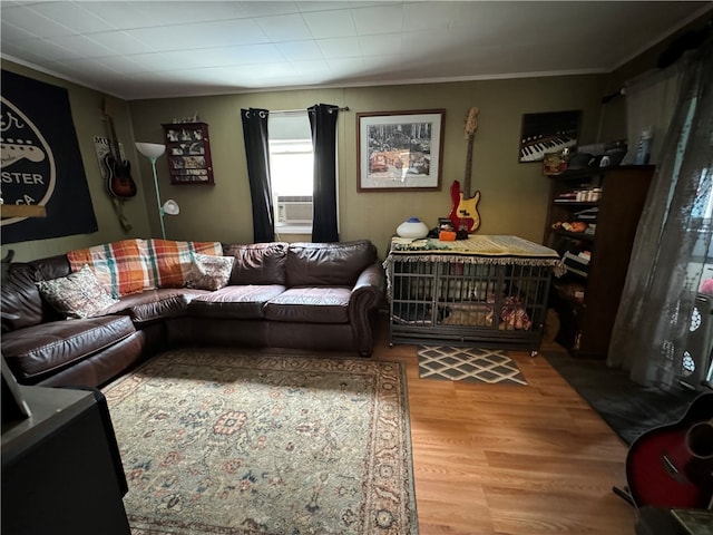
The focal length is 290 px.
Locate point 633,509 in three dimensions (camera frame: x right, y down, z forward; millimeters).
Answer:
(1168, 1022, 1236)

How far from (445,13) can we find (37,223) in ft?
11.5

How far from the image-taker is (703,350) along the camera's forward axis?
5.66 feet

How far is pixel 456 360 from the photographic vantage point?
235cm

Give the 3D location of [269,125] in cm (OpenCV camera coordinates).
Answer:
(-92, -150, 310)

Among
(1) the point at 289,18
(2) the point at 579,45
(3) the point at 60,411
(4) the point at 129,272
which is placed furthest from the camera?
(4) the point at 129,272

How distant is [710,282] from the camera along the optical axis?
1714 millimetres

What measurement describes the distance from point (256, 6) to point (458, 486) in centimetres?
277

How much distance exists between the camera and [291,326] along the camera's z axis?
241cm

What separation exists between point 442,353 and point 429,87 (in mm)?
2451

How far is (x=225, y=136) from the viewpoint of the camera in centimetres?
314

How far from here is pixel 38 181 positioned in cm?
244

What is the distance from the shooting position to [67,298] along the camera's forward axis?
2.15 m

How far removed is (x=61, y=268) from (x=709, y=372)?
4.50 meters

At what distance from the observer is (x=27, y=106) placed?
2.37 meters

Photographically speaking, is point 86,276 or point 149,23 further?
point 86,276

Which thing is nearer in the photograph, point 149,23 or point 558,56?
point 149,23

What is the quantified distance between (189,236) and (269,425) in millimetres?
2623

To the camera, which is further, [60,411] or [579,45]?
[579,45]

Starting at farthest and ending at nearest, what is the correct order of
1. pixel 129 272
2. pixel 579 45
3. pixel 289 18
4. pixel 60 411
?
1. pixel 129 272
2. pixel 579 45
3. pixel 289 18
4. pixel 60 411

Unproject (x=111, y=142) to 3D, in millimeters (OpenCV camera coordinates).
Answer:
(-2544, -1304, 3049)

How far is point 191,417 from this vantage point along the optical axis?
176 centimetres

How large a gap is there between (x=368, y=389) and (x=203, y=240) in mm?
2643
